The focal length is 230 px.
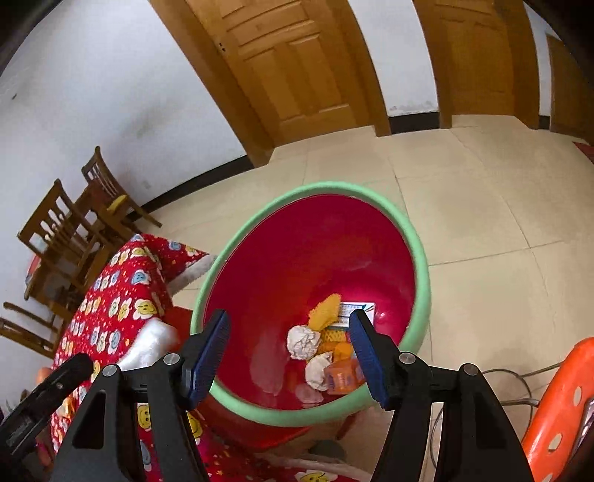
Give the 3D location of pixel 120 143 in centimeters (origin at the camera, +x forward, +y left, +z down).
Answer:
(141.6, 150.0, -96.3)

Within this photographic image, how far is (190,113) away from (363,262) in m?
1.56

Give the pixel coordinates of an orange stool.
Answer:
(557,408)

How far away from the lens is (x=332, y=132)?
4.874 ft

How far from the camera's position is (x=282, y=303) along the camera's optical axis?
36.0cm

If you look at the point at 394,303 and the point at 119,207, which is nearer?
the point at 394,303

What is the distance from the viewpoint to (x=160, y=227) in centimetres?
173.3

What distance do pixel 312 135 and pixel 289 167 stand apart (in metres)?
0.38

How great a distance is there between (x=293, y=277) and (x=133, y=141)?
6.416 feet

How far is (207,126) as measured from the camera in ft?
4.40

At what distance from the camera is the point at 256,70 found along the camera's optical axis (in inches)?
45.80

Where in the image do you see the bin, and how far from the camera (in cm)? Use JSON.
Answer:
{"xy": [334, 185], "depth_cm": 23.4}

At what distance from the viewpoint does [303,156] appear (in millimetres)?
1424

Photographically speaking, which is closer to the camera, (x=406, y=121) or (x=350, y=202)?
(x=350, y=202)

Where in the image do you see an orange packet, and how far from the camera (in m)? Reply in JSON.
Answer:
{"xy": [343, 378], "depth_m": 0.287}

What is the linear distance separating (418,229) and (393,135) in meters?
0.78

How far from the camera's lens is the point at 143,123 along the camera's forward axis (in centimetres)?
128.8

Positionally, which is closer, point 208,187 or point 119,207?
point 119,207

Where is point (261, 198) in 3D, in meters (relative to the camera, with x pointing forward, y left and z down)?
(1.315, 0.177, -0.319)

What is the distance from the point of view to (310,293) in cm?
38.7
